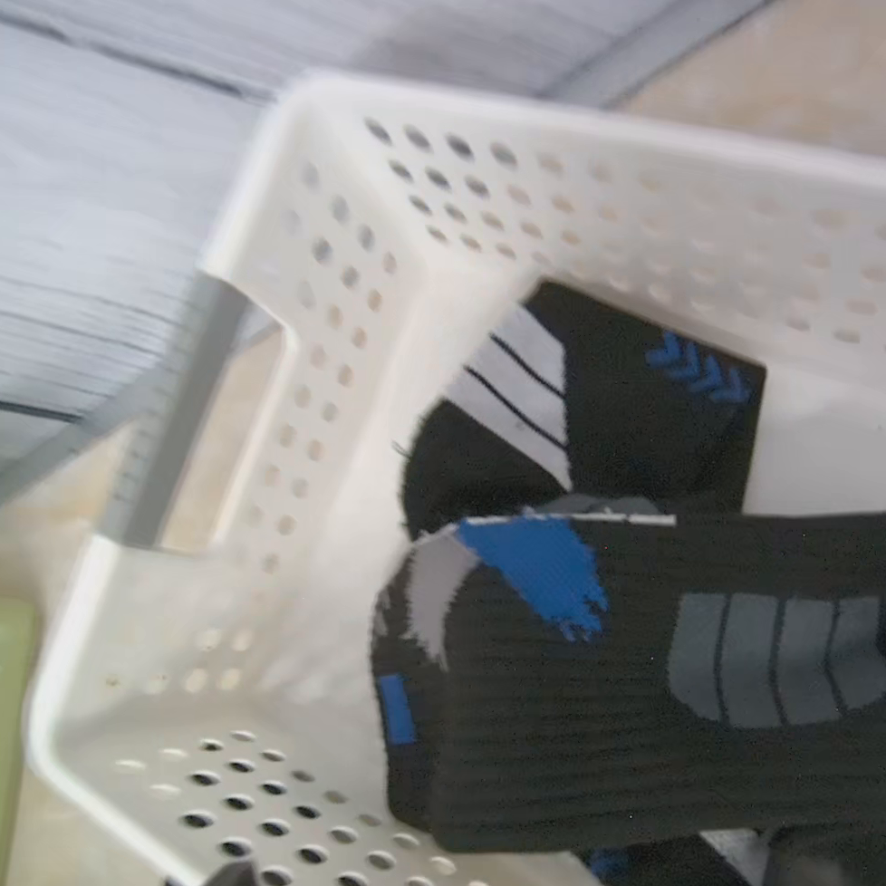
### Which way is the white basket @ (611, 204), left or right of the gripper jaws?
The answer is right.

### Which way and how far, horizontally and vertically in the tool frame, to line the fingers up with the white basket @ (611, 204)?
The gripper should go 2.2 centimetres to the right and 8.7 centimetres up.

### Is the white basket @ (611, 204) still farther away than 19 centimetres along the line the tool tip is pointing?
no

